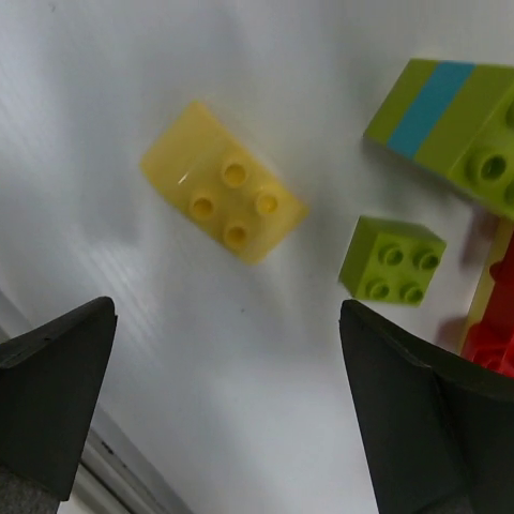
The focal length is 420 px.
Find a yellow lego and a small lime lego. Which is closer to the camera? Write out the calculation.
Yellow lego: at (224, 198), depth ≈ 14.7 cm
Small lime lego: at (394, 259), depth ≈ 17.1 cm
Depths: 14.7 < 17.1
Closer: yellow lego
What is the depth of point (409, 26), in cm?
14.7
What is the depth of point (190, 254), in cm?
17.6
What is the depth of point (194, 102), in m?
0.148
